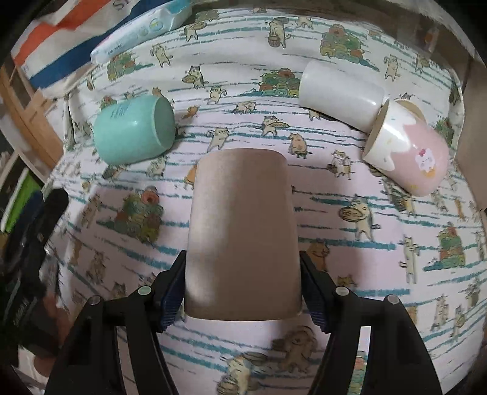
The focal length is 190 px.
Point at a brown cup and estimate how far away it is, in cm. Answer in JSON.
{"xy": [242, 231], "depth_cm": 9.3}
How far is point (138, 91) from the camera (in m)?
0.286
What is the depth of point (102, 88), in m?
0.262
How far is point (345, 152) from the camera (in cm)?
20.1
